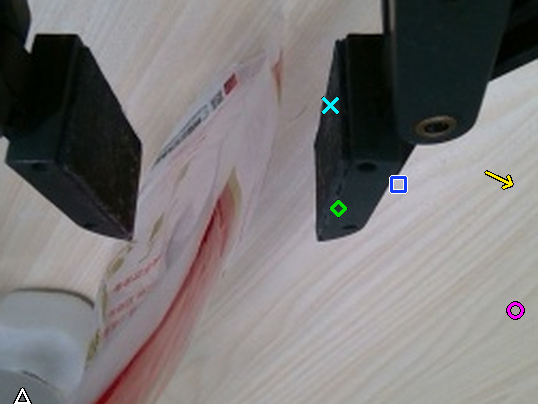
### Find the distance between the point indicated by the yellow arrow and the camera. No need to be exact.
It's 10 inches away.

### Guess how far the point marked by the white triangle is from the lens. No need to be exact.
Roughly 10 inches from the viewpoint.

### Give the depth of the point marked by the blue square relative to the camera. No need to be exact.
The depth is 10 inches.

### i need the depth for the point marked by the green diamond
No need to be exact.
The depth is 4 inches.

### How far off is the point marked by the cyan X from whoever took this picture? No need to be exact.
The depth is 4 inches.

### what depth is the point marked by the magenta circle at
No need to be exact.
Roughly 11 inches.

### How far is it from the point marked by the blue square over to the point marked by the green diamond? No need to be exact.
Roughly 6 inches.

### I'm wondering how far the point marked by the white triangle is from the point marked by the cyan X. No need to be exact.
Looks like 10 inches.

